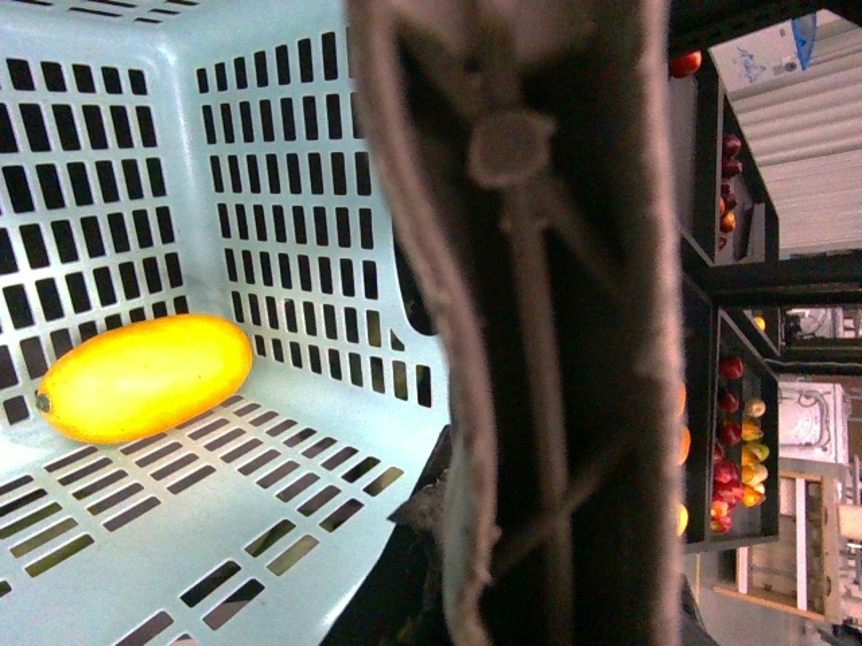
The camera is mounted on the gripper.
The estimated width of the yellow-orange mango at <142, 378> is 0.059 m.
